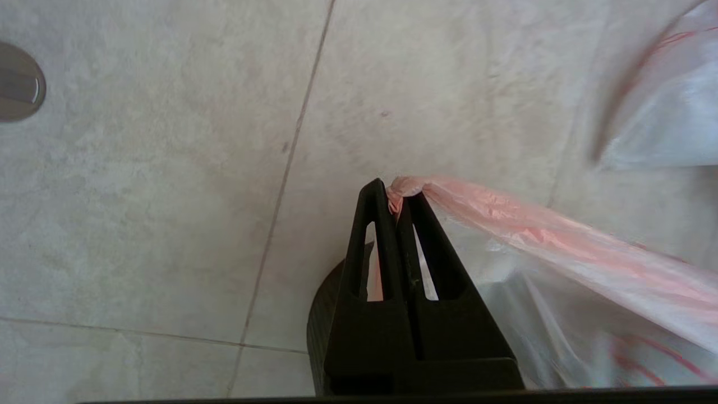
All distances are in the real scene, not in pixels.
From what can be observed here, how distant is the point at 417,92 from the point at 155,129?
0.25m

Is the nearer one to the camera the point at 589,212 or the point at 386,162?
the point at 386,162

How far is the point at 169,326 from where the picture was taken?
333mm

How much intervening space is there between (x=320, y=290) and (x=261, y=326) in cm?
6.7

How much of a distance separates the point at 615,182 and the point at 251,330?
1.506 ft

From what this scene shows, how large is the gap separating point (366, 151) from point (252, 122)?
111 mm

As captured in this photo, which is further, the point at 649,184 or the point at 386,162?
the point at 649,184

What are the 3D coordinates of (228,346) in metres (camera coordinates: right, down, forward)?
(-0.126, 0.135, 0.349)

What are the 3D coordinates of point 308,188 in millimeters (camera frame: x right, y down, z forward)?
(-48, -18, 352)

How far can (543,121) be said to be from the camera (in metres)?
0.41

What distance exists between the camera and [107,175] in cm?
30.6

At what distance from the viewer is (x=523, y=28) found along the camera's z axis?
0.40 meters

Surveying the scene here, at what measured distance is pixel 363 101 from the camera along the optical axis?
357mm

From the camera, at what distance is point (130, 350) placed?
327 millimetres

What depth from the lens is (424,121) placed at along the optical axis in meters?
0.37

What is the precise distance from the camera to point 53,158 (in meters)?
0.29

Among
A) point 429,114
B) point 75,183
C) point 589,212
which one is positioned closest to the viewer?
point 75,183

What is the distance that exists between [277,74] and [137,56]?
0.383 ft

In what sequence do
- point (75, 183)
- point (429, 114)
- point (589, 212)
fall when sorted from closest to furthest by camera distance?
point (75, 183) → point (429, 114) → point (589, 212)

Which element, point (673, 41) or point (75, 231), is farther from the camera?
point (673, 41)

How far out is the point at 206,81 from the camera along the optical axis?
12.60 inches

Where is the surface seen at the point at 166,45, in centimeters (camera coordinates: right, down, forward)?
(-16.5, -13.9, 30.9)

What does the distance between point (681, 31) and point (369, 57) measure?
368 mm
